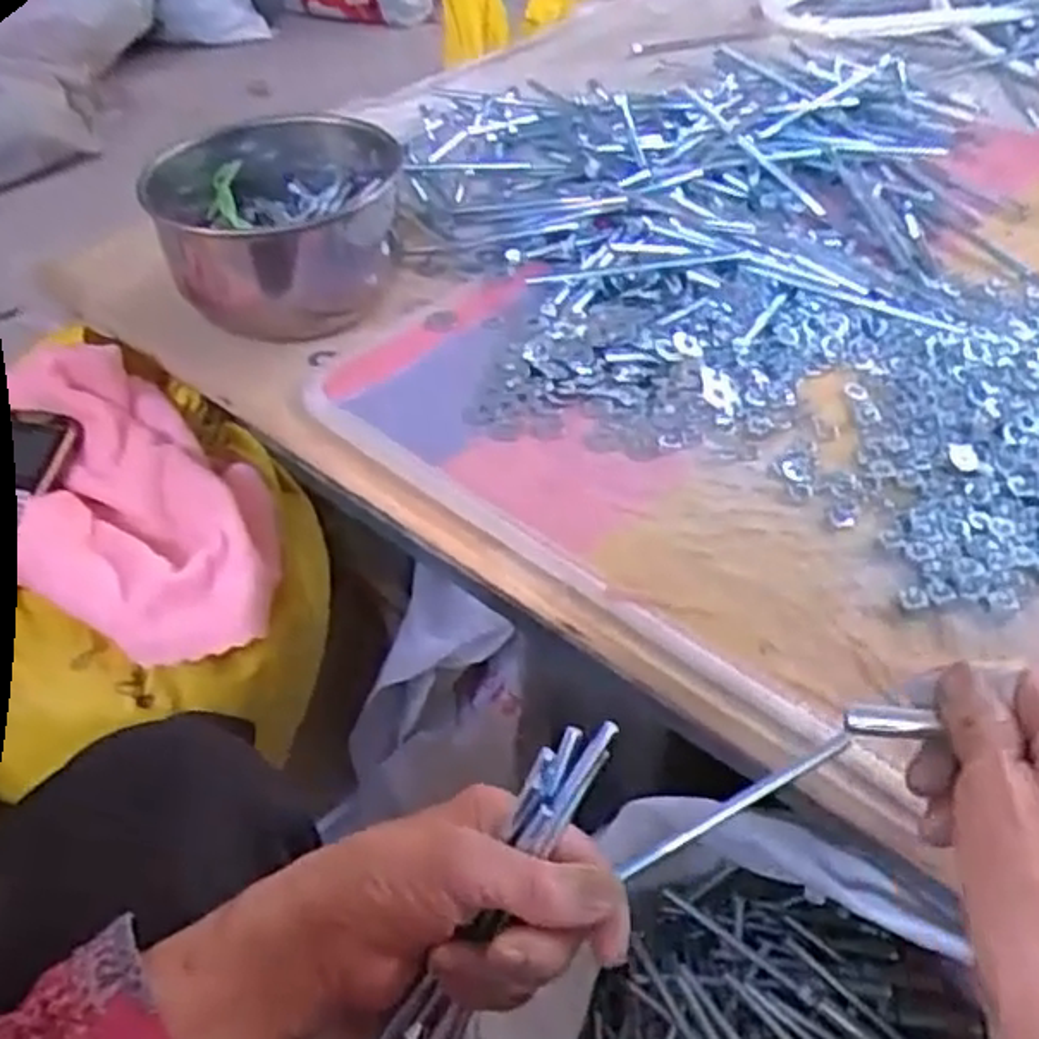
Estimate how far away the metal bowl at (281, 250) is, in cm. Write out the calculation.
Edges: (137, 197), (398, 197)
Real span: about 17.5 cm
Apparent span = 398 - 137 = 261 px
Focal length: about 1060 px
Depth = focal length * real span / apparent span = 1060 * 17.5 / 261 = 71.1 cm
